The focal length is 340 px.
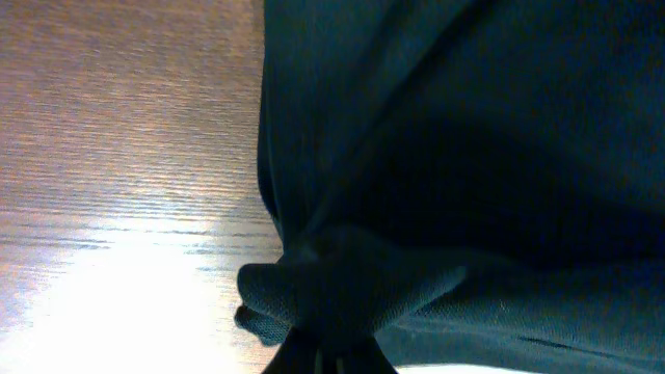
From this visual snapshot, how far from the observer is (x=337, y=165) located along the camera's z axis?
0.512ft

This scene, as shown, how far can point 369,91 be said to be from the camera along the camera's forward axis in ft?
0.48

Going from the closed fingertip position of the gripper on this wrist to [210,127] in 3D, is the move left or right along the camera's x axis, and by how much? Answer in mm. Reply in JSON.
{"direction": "left", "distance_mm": 56}

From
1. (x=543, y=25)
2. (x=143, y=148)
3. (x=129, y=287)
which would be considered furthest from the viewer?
(x=129, y=287)

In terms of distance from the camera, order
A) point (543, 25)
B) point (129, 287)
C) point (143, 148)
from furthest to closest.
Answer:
point (129, 287) > point (143, 148) > point (543, 25)

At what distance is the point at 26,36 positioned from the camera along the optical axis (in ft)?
0.48

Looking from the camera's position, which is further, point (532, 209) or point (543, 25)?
point (532, 209)

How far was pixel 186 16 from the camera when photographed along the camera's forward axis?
5.53 inches

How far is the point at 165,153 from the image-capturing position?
16.0 cm

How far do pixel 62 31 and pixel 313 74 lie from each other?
110 mm

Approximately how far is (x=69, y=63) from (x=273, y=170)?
102mm

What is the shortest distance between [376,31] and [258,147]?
0.236 ft

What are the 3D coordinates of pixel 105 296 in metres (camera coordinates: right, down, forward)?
(-0.127, 0.061, 0.187)

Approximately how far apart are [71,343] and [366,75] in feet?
0.74

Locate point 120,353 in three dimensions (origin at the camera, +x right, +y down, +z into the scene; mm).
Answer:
(-127, 99, 199)

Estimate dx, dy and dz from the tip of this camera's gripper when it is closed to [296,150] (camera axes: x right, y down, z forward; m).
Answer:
(-0.016, -0.051, 0.058)

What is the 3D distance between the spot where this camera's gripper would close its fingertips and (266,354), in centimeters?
12.5

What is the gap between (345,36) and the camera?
139 millimetres

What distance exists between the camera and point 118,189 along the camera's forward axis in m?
0.17

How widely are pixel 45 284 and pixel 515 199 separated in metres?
0.25

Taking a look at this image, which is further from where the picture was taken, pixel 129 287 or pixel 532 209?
pixel 129 287

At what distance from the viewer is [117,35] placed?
14.4cm

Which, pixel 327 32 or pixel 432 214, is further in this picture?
pixel 432 214

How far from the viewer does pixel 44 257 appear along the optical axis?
180 millimetres

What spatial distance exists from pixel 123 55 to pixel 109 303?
13.4 centimetres

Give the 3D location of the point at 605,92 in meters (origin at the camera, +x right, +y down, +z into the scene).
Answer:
(0.118, -0.041, 0.144)

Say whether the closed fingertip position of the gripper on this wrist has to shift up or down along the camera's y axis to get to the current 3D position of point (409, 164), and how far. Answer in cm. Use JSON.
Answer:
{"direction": "up", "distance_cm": 4.4}
